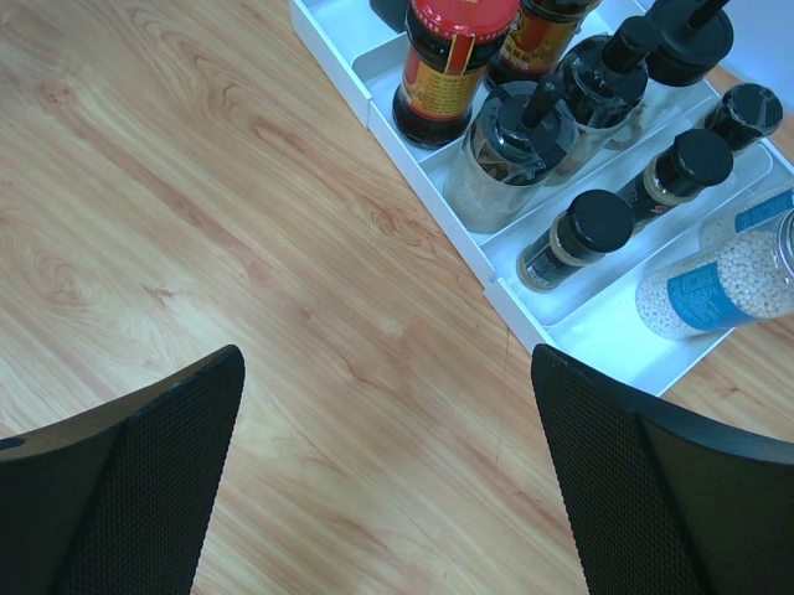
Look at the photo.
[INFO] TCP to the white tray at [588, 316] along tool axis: 15.7cm
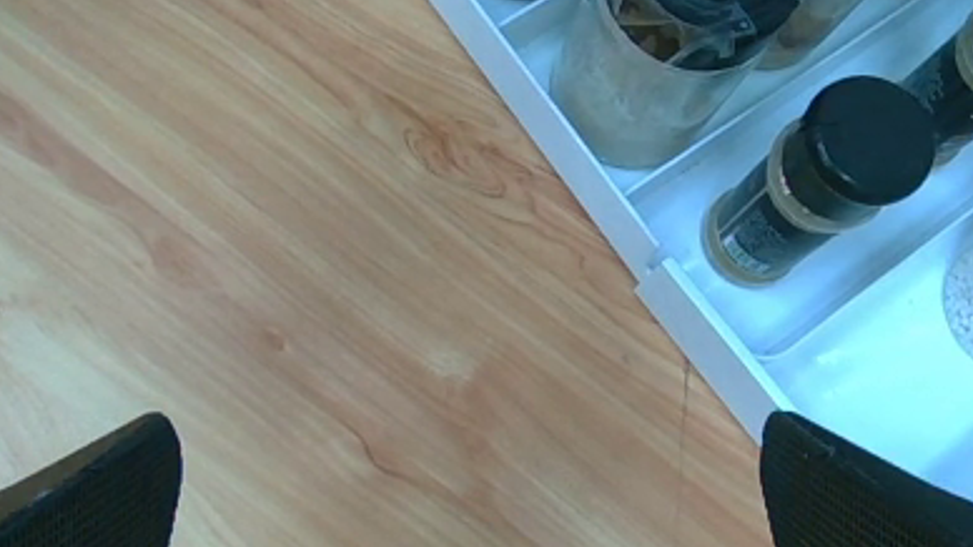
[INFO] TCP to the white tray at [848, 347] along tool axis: 15.9cm
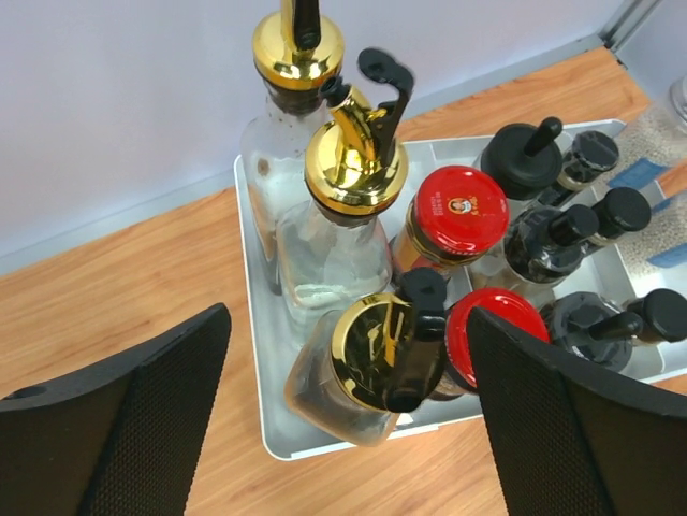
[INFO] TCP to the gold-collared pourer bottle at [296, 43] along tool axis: 7.3cm
